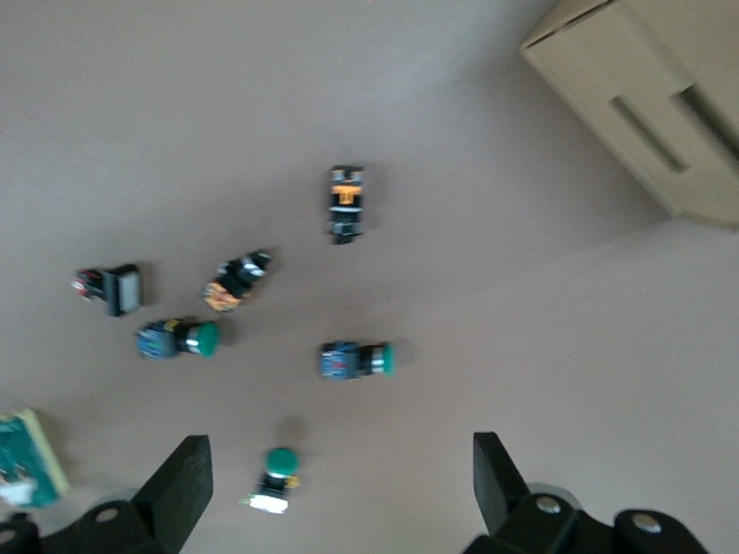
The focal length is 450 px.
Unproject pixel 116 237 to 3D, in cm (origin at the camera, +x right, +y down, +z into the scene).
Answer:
(-27.2, -4.4, 47.1)

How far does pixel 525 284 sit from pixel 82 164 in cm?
47.8

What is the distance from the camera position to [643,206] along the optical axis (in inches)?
18.09

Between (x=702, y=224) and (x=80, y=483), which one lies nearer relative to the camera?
(x=702, y=224)

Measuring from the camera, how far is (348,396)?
531 mm

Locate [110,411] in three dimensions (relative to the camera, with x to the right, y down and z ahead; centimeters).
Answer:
(-31.8, 16.1, 53.8)

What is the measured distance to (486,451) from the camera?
133 millimetres

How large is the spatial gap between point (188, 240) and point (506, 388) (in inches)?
15.58

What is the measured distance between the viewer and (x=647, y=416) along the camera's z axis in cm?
53.9

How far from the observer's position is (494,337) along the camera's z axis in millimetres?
507

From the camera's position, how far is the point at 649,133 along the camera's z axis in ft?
1.175

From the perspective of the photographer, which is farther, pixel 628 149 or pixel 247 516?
pixel 247 516

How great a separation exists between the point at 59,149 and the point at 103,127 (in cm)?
5.2

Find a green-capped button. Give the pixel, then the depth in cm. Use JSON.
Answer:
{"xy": [278, 470], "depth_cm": 52.6}

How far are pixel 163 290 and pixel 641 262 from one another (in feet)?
1.710

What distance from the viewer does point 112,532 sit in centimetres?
9.7

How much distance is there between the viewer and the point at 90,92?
427 millimetres

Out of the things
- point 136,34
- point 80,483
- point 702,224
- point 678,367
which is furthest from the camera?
point 80,483

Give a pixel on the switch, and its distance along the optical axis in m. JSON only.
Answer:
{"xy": [27, 456], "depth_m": 0.524}
